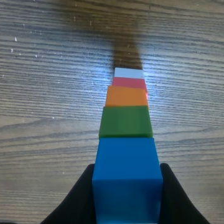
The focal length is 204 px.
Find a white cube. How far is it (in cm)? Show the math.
Pixel: (129, 73)
Edges: (114, 72), (143, 74)
Size in pixels = √((143 - 114)² + (74 - 72)²) = 29 px
Physical size ≈ 2.5 cm
Distance from the camera = focal length · physical size / size in pixels = 204 · 2.5 / 29 = 17.6 cm
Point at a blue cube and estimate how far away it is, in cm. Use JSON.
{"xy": [127, 165], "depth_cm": 8.2}
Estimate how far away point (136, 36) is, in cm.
17.1
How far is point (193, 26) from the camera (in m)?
0.17
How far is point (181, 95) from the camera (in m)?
0.20
